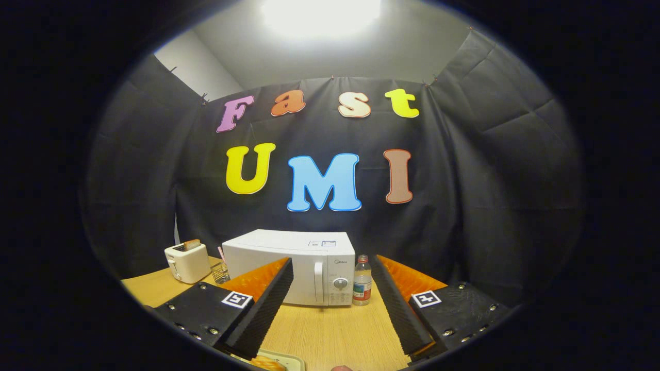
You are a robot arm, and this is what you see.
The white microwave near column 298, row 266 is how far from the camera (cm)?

40.5 cm

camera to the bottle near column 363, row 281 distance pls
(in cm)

42.7 cm

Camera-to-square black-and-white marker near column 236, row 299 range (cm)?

6.3 cm

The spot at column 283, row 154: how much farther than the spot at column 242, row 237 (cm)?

32.0 cm

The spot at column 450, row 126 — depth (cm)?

68.9 cm

